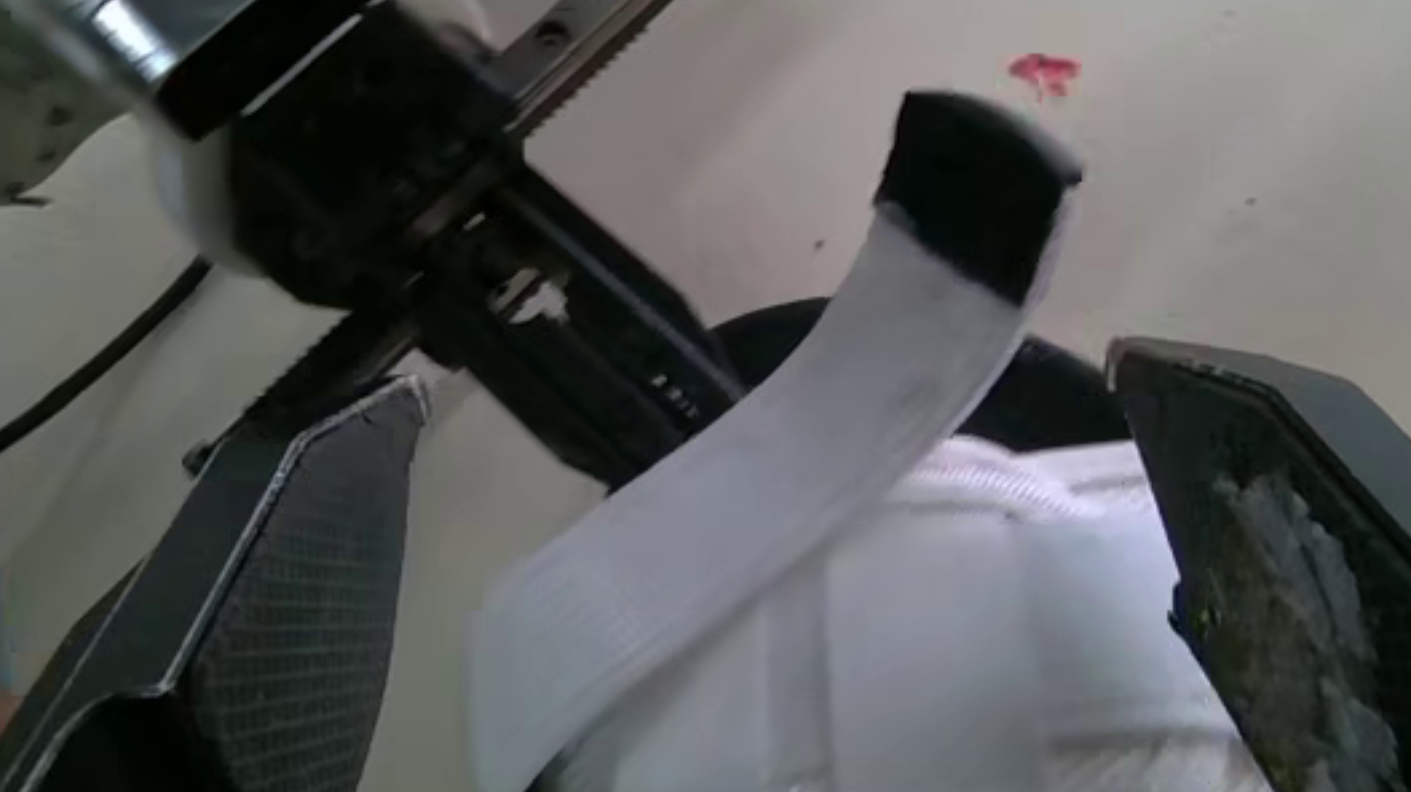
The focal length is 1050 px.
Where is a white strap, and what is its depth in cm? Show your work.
Location: (914, 338)
Edges: (472, 751), (966, 276)
Size in the image = sqrt((966 - 472)^2 + (751 - 276)^2) = 685 px
Actual size ≈ 8.0 cm
Depth = focal length * actual size / size in the image = 1050 * 8.0 / 685 = 12.3 cm
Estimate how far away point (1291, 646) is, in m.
0.074
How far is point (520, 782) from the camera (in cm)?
11.7
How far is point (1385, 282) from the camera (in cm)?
14.9
